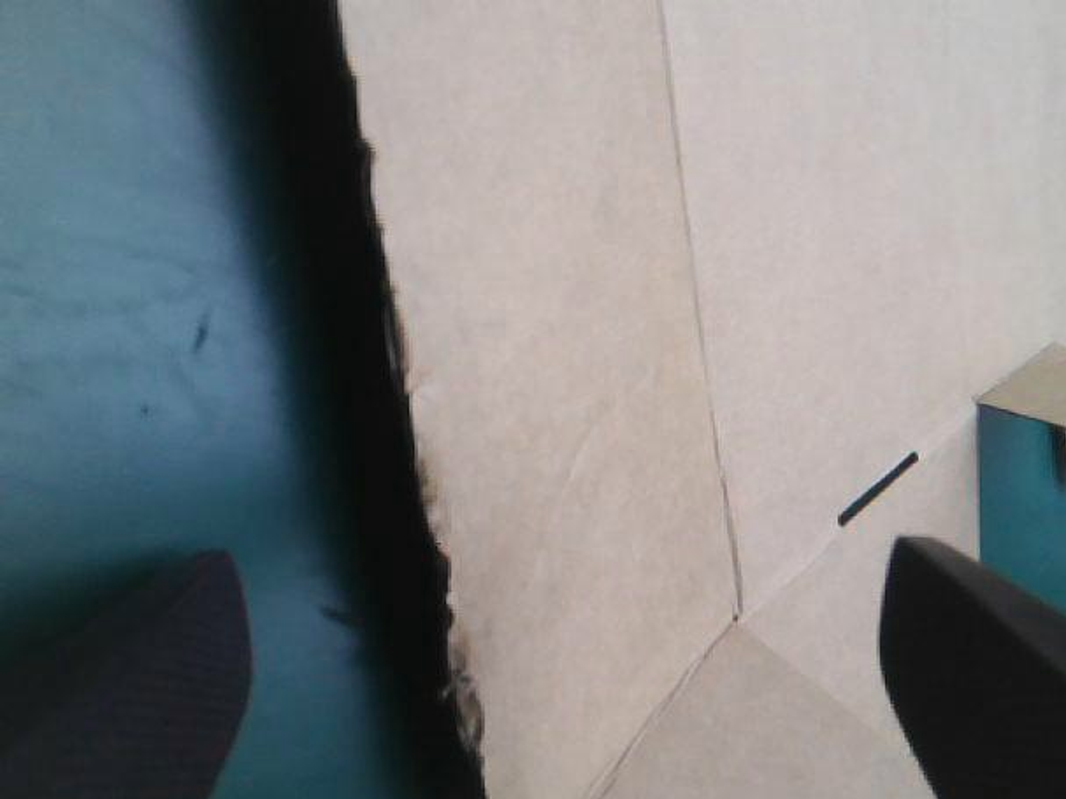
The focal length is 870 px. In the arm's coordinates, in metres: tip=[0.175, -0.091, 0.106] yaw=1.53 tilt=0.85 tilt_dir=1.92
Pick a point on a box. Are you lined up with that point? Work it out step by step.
Box: at (582, 441)
Spot straight below the gripper: (379, 552)
Error right in the image ≈ 0.046 m
Error up in the image ≈ 0.014 m
Image right, in the arm's axes = (cos(yaw), sin(yaw)) = (cos(1.53), sin(1.53)) = (0.041, 0.999)
Image up, in the arm's axes = (-sin(yaw), cos(yaw)) = (-0.999, 0.041)
Move = error right * image right + error up * image up = 0.046 * (0.041, 0.999) + 0.014 * (-0.999, 0.041) = (-0.012, 0.047) m
Goal = tip + move = (0.175, -0.091) + (-0.012, 0.047) = (0.163, -0.044) m
Length of the move = sqrt((-0.012)^2 + 0.047^2) = 0.049 m
Lined up (within 0.02 m)? 0.049 >= 0.02, so no
